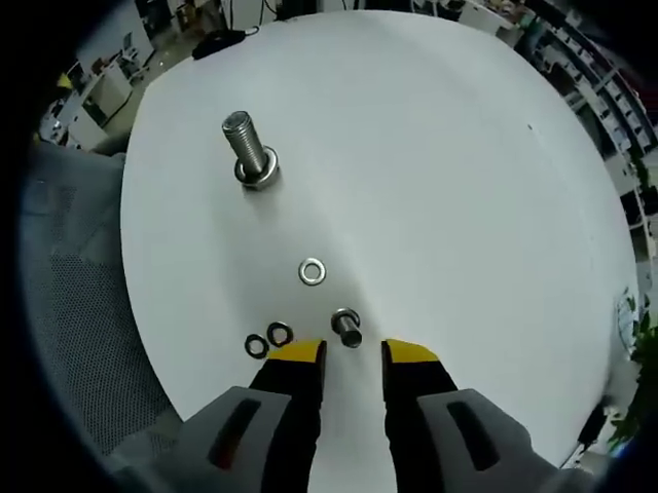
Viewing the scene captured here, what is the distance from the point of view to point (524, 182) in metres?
0.189

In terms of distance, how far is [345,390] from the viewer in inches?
5.20

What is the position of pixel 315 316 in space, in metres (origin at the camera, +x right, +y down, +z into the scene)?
(-0.021, 0.048, 0.143)

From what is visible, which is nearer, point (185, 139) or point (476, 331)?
point (476, 331)

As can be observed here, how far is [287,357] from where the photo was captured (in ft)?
0.273

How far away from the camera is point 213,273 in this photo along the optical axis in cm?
14.4

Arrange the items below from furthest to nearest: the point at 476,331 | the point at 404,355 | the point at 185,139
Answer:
the point at 185,139 > the point at 476,331 > the point at 404,355

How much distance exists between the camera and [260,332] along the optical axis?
13.8 cm

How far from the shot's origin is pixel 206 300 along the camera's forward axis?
0.139m

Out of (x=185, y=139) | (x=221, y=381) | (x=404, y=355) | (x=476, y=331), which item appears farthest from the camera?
(x=185, y=139)

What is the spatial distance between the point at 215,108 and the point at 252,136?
145 mm

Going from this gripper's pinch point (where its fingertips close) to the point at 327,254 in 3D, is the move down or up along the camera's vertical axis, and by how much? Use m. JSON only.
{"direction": "up", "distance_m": 0.050}

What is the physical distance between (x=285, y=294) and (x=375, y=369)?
0.084m

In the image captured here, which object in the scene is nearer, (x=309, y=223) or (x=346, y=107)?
(x=309, y=223)

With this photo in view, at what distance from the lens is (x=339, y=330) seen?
0.426 ft

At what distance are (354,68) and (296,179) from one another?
0.184m

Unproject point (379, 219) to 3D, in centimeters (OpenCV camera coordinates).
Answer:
(2.6, -2.1, 16.2)

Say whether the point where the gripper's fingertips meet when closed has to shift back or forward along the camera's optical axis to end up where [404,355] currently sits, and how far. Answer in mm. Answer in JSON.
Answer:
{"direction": "back", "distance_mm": 41}

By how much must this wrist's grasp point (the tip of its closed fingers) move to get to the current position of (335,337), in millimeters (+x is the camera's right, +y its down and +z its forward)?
(-18, 7, 13)

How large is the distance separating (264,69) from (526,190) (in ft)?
1.191

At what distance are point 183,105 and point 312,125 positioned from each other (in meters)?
0.204

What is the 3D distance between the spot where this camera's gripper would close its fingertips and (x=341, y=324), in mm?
16

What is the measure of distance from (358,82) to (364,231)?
183 mm

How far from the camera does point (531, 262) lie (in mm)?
166

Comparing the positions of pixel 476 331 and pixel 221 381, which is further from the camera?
pixel 476 331

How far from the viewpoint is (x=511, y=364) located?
14.1 centimetres

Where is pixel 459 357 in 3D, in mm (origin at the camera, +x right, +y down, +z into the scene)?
(91, 89, 142)
